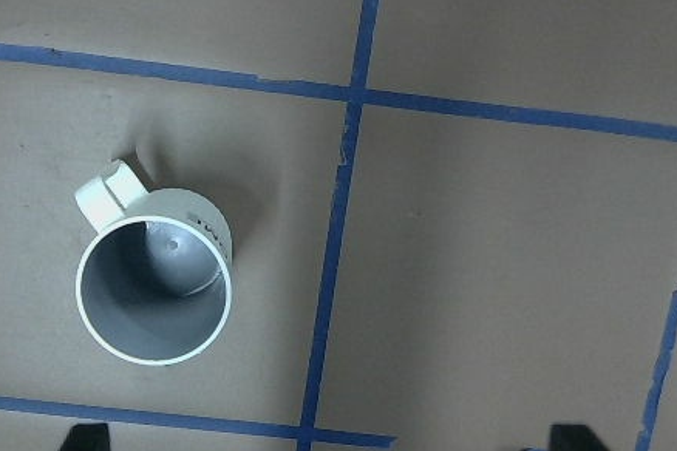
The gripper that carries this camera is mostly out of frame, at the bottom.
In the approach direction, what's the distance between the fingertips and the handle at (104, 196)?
26.4 cm

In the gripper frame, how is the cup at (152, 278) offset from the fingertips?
9.3 cm to the left, 4.1 cm down and 31.7 cm forward

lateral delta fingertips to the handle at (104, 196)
11.1 cm to the left

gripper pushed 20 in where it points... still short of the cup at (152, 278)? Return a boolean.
false

